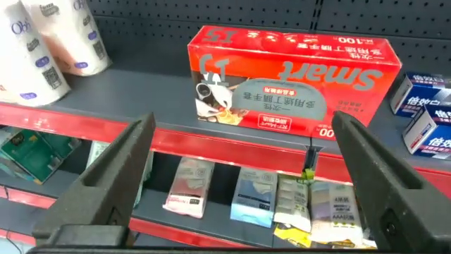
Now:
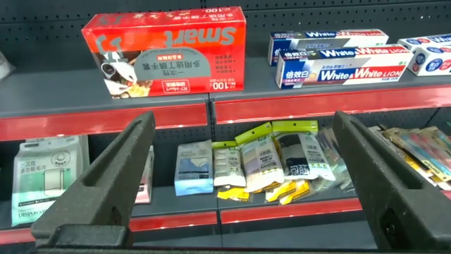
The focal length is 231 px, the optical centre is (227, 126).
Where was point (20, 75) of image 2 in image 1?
[115, 71]
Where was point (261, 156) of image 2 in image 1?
[335, 203]
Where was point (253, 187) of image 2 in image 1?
[319, 237]
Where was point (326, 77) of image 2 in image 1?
out of view
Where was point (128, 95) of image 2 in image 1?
[216, 120]
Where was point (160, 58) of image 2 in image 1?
[267, 90]
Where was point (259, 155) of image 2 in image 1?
[333, 200]
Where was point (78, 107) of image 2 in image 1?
[162, 122]
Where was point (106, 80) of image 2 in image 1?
[197, 100]
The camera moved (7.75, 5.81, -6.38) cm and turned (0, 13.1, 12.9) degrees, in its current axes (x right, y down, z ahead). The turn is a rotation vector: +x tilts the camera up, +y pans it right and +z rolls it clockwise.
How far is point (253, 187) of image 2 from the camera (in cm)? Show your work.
In image 1: (319, 237)
Lens distortion: small
Without the rotation = (319, 237) rotated by (0, -13.1, -12.9) degrees = (283, 213)
Disparity in x = 283 - 253 = 30 px
Pixels from centre = 283 - 227 = 56 px
Depth = (focal length · move right - pixels from centre · move ahead) / disparity = (231 · 7.75 - 56 · (-6.38)) / 30 = (1790.25 - (-357.28)) / 30 = 2147.53 / 30 = 71.6 cm
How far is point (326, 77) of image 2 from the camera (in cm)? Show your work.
In image 1: out of view, so can't triangulate
Depth ≈ 41.8 cm
